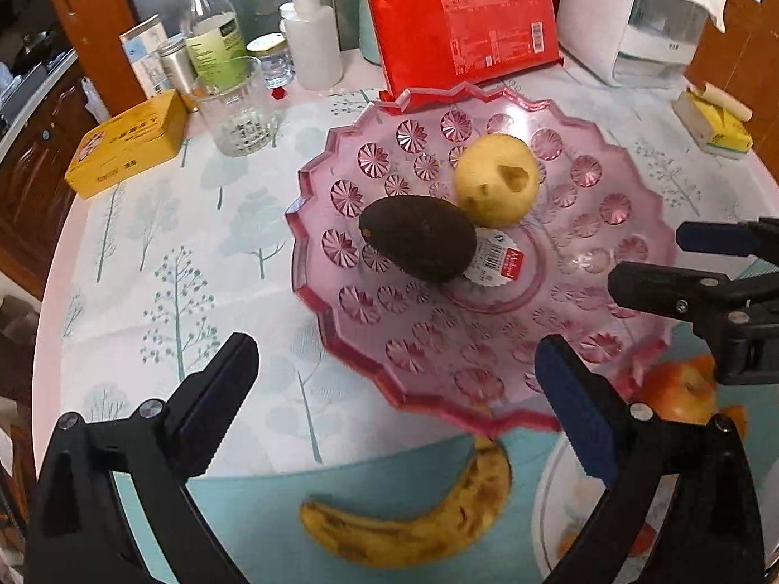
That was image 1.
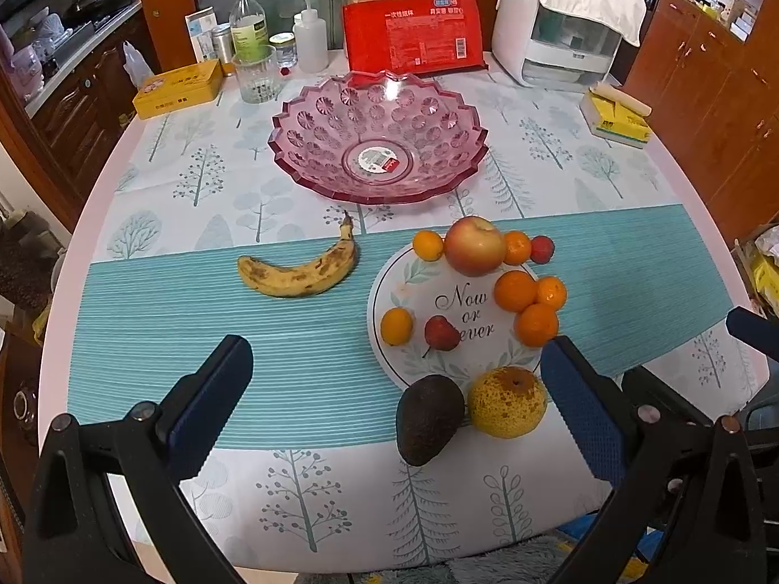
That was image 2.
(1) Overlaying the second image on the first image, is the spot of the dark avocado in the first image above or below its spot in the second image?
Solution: above
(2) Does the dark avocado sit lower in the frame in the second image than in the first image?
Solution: yes
